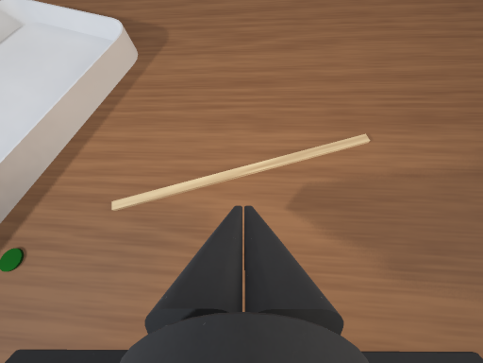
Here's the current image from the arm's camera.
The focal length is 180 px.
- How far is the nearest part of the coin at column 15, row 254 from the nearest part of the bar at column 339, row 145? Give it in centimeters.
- 8 cm
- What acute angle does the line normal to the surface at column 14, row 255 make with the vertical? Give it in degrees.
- 0°
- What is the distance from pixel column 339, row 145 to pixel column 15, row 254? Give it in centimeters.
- 30 cm
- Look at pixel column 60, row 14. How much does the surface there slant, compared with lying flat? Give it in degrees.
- 90°
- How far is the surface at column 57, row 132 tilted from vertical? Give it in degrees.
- 0°
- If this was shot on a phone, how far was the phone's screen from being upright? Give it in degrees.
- 69°
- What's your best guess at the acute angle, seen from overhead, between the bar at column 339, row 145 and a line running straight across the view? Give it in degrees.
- 15°
